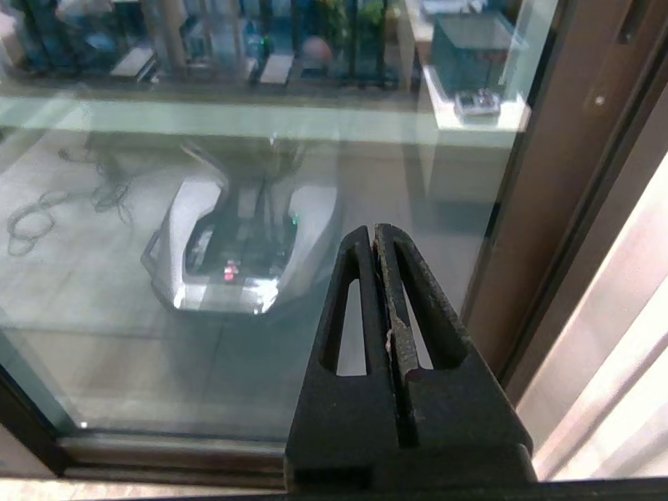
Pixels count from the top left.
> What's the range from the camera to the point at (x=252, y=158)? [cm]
61.0
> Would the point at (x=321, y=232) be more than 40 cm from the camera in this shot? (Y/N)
Y
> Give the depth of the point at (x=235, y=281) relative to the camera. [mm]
795
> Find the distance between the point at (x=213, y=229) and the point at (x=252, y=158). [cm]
15.8
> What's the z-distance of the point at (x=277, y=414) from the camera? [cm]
110.1
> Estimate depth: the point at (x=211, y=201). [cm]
67.7
